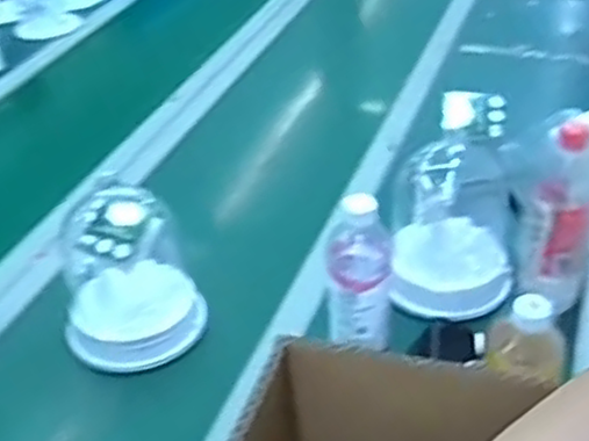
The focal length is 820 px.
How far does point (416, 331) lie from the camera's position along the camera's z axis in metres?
0.962

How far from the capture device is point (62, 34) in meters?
1.744

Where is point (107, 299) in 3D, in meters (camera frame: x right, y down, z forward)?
(-0.213, 0.091, 0.943)

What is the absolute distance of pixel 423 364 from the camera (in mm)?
388

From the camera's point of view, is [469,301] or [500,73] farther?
[500,73]

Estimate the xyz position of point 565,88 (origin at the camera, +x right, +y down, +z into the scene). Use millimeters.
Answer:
(510, -248, 1538)

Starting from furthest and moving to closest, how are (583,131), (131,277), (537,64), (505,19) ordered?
(505,19), (537,64), (131,277), (583,131)

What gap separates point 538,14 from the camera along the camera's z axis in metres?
1.719

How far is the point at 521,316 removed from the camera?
27.25 inches

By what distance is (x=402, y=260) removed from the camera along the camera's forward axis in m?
0.950

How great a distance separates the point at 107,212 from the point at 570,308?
52.6cm

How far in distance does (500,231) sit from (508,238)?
1.3cm

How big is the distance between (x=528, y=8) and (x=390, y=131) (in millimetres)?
588

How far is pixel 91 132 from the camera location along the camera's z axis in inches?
79.33

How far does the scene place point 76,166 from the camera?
198.1 cm

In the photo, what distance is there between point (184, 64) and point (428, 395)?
6.326 feet

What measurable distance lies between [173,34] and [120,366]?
1.420m

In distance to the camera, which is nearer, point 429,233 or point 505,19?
point 429,233

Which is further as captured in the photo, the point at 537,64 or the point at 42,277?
the point at 537,64

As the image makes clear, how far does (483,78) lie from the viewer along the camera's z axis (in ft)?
5.284

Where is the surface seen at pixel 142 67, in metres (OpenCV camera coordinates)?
(-0.394, -0.395, 2.140)

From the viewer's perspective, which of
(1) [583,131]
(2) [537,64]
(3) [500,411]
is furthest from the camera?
(2) [537,64]

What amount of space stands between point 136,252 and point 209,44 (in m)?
1.532
